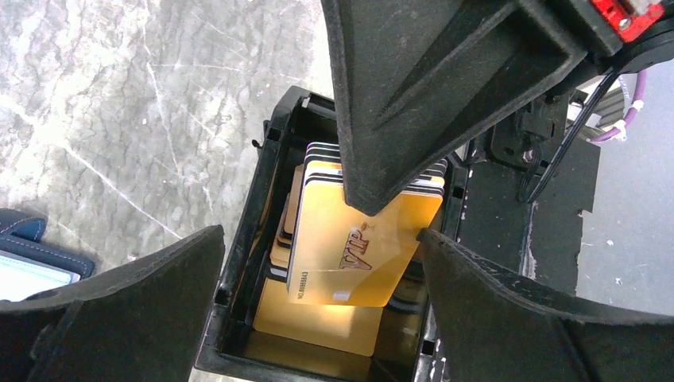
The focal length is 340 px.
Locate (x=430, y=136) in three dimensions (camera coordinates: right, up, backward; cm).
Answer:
(3.0, 1.8, -10.8)

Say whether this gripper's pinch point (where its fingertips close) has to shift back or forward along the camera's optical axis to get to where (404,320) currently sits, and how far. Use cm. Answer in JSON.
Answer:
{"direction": "forward", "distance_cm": 6.6}

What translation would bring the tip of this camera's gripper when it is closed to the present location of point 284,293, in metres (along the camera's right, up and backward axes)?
(-0.029, -0.052, -0.088)

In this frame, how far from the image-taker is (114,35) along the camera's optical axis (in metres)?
0.261

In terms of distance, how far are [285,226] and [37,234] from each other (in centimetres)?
16.5

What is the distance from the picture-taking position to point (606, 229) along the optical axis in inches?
12.27

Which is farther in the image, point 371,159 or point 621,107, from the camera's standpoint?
point 621,107

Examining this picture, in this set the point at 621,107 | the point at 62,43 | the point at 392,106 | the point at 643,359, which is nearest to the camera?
the point at 643,359

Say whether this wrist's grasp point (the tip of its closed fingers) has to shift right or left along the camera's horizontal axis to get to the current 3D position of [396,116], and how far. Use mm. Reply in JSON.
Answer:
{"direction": "right", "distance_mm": 24}

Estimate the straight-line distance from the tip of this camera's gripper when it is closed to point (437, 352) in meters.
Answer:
0.098

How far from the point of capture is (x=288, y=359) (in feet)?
0.620

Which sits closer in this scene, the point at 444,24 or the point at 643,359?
the point at 643,359

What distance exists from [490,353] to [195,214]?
218 mm

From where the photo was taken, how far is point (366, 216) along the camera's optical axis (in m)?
0.138

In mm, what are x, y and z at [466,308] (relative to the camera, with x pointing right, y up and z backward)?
(38, -33, -98)

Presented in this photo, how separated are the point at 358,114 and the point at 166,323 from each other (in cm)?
8.3

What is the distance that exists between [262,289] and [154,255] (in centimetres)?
13.7

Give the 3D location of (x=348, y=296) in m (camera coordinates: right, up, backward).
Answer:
(0.006, -0.052, -0.174)

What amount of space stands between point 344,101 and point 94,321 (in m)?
0.080

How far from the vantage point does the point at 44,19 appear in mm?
253

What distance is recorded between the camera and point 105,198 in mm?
239

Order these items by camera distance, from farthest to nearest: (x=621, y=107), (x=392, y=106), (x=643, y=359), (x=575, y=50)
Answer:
(x=621, y=107)
(x=392, y=106)
(x=575, y=50)
(x=643, y=359)

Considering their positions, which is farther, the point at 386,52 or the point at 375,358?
the point at 375,358

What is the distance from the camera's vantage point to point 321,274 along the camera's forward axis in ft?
0.531

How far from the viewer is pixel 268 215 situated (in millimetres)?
197

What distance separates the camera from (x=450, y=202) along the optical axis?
0.201 metres

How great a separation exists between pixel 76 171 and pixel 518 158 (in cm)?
34.7
